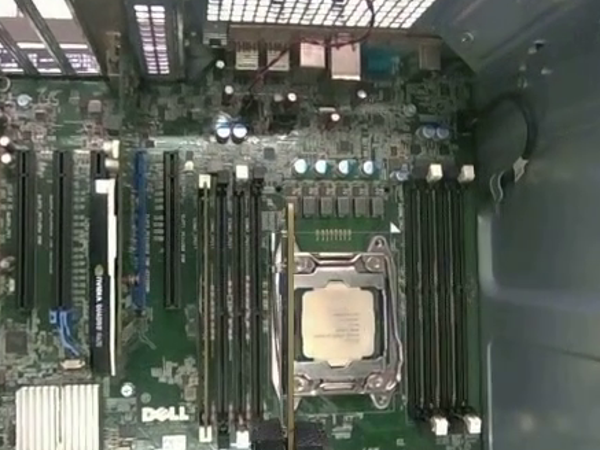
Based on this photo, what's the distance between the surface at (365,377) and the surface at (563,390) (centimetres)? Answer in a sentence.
The direct distance between the surface at (365,377) and the surface at (563,390) works out to 10.3 centimeters.
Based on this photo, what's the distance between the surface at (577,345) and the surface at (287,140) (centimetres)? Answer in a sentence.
The direct distance between the surface at (577,345) and the surface at (287,140) works out to 18.5 centimeters.
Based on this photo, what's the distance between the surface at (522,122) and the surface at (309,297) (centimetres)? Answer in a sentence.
The direct distance between the surface at (522,122) and the surface at (309,297) works out to 15.0 centimeters.
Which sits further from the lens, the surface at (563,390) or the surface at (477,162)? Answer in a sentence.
Of the pair the surface at (477,162) and the surface at (563,390), the one farther out is the surface at (477,162).
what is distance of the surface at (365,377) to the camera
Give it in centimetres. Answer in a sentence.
Judging by eye, the surface at (365,377) is 32.3 centimeters from the camera.
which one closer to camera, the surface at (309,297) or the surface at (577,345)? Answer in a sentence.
Between the surface at (309,297) and the surface at (577,345), the lens is nearest to the surface at (577,345).
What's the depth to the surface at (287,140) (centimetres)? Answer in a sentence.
The distance between the lens and the surface at (287,140) is 32.8 centimeters.
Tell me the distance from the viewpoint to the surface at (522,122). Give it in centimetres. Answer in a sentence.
In this image, the depth of the surface at (522,122) is roughly 30.3 centimeters.
